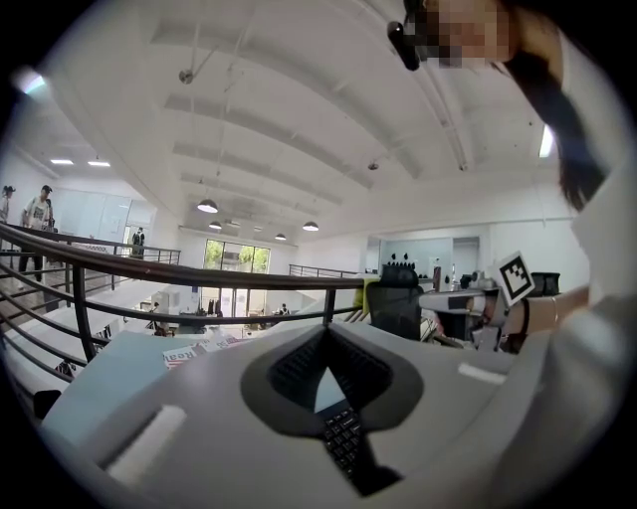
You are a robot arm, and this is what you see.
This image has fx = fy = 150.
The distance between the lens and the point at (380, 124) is 199.5 cm.
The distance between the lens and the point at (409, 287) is 102.7 cm.
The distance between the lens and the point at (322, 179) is 380.9 cm.
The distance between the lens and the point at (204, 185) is 340.8 cm.
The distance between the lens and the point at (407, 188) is 349.1 cm.
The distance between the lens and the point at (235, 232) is 538.4 cm.
